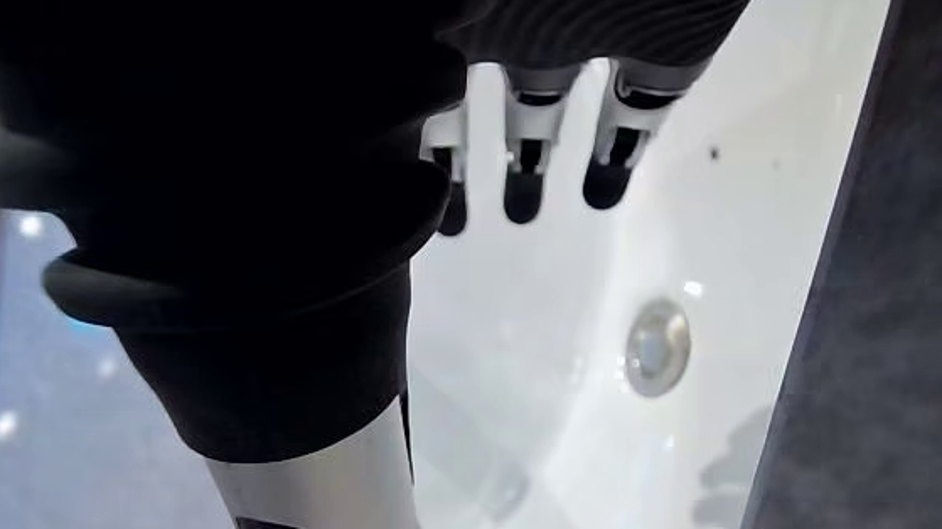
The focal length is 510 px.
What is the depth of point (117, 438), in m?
0.413
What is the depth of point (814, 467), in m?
0.131
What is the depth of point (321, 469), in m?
0.064
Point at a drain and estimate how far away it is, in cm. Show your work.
Location: (652, 346)
Edges: (653, 396), (662, 299)
Apparent span = sqrt((662 - 653)^2 + (396 - 299)^2) = 97 px
True span ≈ 5.3 cm
Distance = focal length * true span / apparent span = 510 * 5.3 / 97 = 27.9 cm
